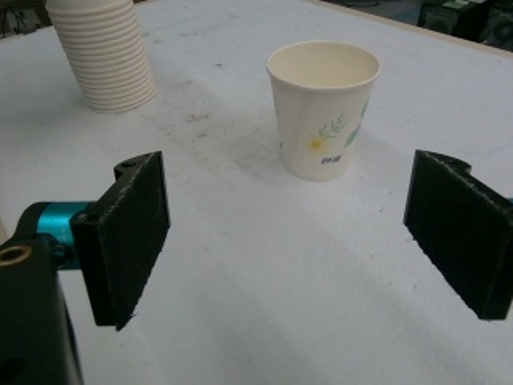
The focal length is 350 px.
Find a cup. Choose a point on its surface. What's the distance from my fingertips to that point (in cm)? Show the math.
Where the fingertips would meet: pixel (287, 212), depth ≈ 11.2 cm
Cup: pixel (324, 72), depth ≈ 25.5 cm
Forward = object depth - fingertip depth = 25.5 - 11.2 = 14.3 cm
Right of the fingertips ≈ 3.9 cm
Down from the fingertips ≈ -9.4 cm
Straight-line distance = √(forward² + right² + down²) = √(14.3² + 3.9² + (-9.4)²) = 17.6 cm
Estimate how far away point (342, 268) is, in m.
0.206
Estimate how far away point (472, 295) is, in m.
0.083
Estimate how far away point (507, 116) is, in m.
0.310
